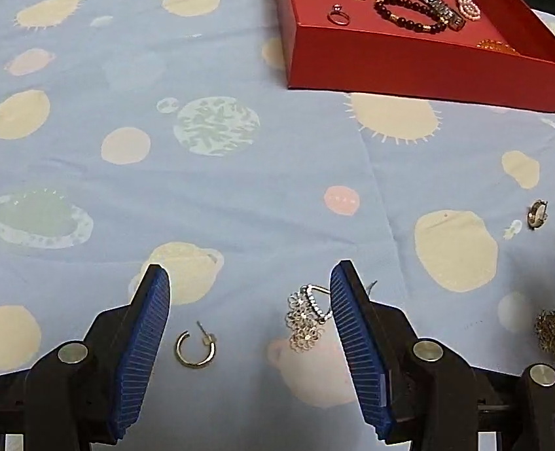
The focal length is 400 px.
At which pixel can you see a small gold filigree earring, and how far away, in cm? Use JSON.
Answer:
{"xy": [549, 330], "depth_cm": 18.2}

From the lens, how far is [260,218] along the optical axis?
20.4 centimetres

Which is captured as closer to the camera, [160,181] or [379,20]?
[160,181]

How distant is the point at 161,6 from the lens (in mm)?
298

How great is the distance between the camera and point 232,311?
17.7cm

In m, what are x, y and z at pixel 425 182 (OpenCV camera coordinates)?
(0.087, -0.024, 0.226)

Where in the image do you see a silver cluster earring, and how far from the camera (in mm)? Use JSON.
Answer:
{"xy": [307, 317], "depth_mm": 179}

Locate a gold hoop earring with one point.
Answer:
[196,348]

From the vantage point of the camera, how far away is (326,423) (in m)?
0.155

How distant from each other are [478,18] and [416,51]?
0.650 ft

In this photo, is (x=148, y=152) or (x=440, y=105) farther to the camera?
(x=440, y=105)

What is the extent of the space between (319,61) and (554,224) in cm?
18.7

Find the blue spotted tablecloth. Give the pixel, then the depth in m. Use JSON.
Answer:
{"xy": [53, 154], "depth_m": 0.210}

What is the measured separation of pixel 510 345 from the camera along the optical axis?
177 mm

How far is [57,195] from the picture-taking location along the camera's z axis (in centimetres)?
19.6

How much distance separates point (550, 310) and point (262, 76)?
9.22 inches

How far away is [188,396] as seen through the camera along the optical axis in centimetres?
15.5

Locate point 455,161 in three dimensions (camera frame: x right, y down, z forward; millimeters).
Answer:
(113, -38, 237)

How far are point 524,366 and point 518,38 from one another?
30.5cm

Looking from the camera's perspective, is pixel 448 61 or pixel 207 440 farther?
pixel 448 61

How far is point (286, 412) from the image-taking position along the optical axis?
0.156 m
